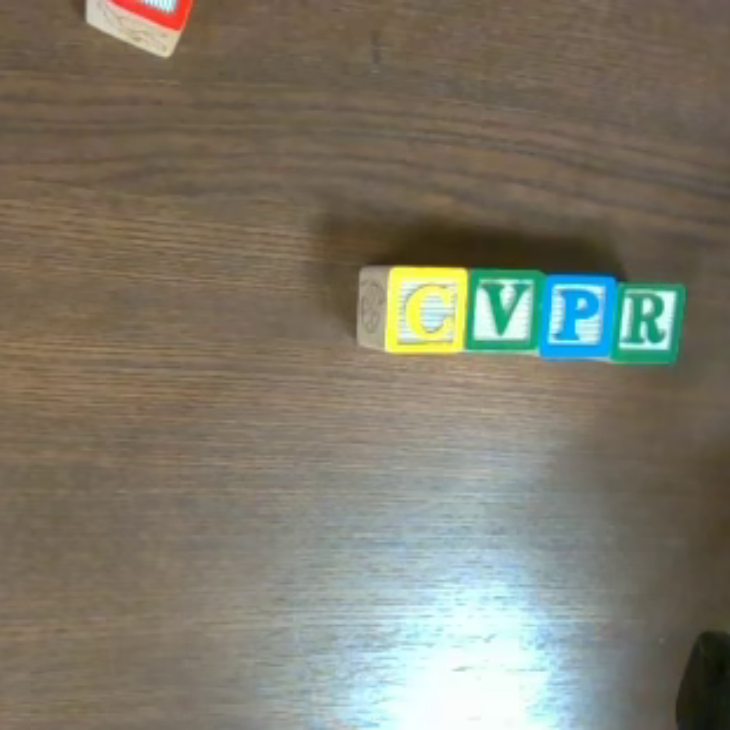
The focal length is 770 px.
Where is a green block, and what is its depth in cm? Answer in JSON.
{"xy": [503, 313], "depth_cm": 27.5}
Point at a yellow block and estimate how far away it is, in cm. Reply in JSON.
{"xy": [426, 289], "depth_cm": 26.7}
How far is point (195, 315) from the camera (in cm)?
28.2
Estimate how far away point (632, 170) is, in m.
0.308
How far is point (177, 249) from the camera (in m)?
0.276
